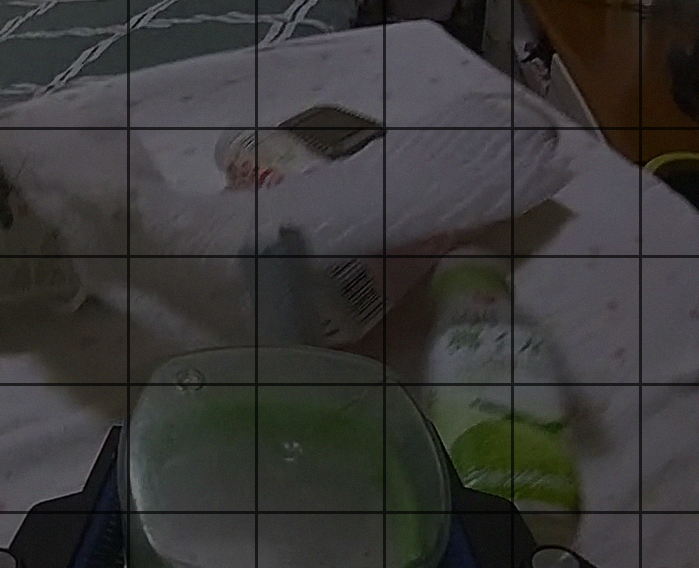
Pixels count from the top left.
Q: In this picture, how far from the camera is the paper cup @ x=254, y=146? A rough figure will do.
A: 0.35 m
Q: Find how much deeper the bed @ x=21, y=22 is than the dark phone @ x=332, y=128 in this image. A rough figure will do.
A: 0.86 m
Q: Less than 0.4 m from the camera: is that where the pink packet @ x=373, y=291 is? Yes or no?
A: yes
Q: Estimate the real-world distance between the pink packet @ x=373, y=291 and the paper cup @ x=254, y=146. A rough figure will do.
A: 0.13 m
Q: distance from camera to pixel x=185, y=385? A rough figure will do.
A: 0.10 m
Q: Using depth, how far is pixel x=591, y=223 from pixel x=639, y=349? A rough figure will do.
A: 0.11 m
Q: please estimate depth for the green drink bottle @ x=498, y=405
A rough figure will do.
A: 0.21 m
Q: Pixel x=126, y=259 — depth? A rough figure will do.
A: 0.23 m
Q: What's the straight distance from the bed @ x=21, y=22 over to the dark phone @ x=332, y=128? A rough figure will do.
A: 1.25 m
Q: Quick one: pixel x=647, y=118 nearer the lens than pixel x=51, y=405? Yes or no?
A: no
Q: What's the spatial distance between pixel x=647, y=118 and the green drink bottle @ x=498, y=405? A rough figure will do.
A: 0.95 m
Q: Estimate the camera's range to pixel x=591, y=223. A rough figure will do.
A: 0.39 m
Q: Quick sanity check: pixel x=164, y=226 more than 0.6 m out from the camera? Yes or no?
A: no
